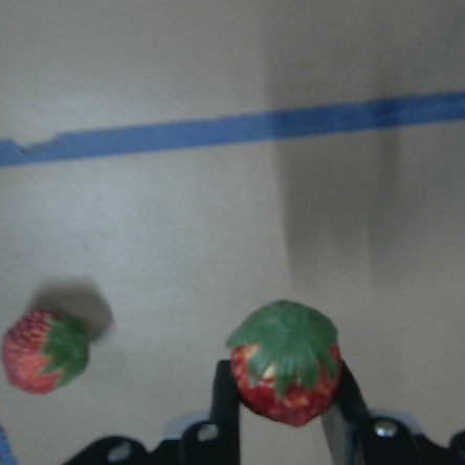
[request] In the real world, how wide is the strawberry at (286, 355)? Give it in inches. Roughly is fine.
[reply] The physical width of the strawberry at (286, 355) comes out to 1 in.
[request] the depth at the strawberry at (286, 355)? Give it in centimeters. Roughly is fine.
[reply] The strawberry at (286, 355) lies at roughly 12 cm from the camera.
